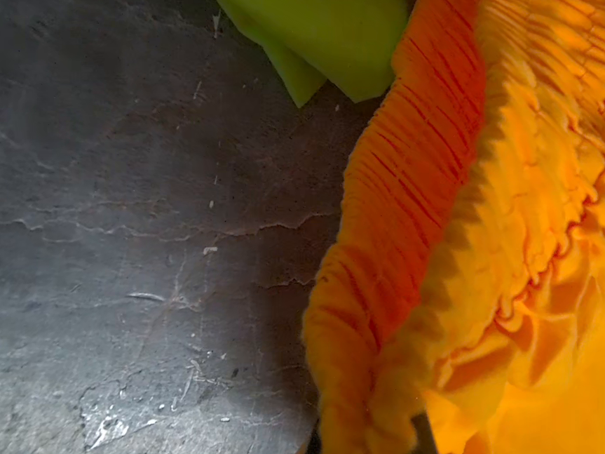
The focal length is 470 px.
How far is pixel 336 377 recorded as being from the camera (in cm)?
8.6

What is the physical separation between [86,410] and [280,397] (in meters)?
0.067

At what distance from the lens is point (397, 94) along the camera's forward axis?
131 mm

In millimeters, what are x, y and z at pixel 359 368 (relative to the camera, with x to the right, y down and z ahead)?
(11, 23, 89)

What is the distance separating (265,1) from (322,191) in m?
0.075

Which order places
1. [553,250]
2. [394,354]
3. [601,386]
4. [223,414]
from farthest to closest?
1. [223,414]
2. [601,386]
3. [553,250]
4. [394,354]

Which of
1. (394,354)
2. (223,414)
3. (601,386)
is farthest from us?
(223,414)

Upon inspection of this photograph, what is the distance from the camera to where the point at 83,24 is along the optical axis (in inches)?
5.07

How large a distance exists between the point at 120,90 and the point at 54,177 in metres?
0.027

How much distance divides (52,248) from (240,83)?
6.8 cm

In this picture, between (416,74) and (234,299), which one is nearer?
(416,74)

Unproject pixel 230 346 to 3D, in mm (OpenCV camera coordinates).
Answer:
(-23, 37, 179)

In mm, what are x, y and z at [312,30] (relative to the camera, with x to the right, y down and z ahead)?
(3, -54, 133)

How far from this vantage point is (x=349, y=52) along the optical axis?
0.142 meters

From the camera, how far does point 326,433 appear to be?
82mm

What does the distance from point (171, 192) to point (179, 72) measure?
0.034 metres

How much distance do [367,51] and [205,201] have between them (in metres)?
0.069

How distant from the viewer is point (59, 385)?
0.504ft

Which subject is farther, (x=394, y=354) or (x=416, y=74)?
(x=416, y=74)

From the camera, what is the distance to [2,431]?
149 millimetres

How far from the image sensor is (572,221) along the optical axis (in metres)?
0.126

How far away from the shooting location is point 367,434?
7.9 cm

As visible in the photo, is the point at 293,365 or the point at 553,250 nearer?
the point at 553,250
